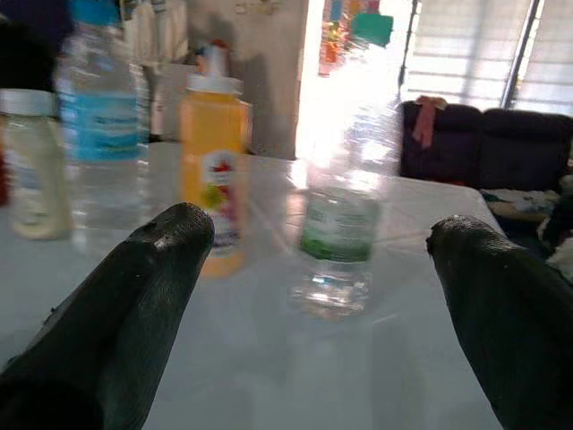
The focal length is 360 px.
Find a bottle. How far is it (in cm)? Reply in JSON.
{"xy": [102, 90], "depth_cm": 28.3}
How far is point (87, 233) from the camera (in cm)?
32.0
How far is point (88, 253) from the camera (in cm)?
32.8
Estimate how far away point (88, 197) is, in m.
0.308
